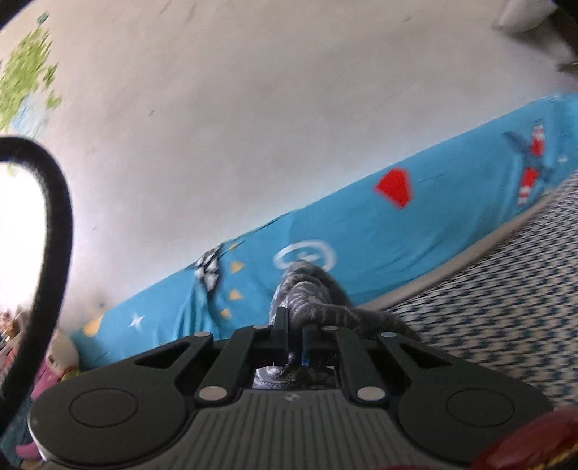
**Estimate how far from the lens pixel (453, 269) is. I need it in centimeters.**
roughly 34.2 centimetres

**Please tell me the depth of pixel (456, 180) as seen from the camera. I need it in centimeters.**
roughly 36.2 centimetres

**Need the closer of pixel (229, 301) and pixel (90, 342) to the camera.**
pixel (229, 301)

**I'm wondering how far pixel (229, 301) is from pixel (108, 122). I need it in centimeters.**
roughly 44.9 centimetres

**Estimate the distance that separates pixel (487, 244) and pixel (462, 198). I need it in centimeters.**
roughly 8.4 centimetres

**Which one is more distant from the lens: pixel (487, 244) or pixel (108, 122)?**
pixel (108, 122)

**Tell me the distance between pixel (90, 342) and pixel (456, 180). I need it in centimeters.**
roughly 83.8 centimetres

